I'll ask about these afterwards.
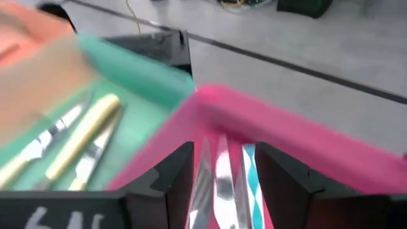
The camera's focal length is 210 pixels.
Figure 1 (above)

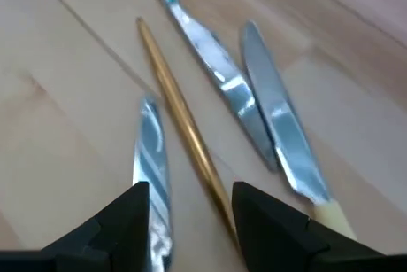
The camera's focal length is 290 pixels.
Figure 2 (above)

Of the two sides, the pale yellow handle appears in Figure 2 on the right.
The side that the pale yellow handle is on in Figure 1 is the left.
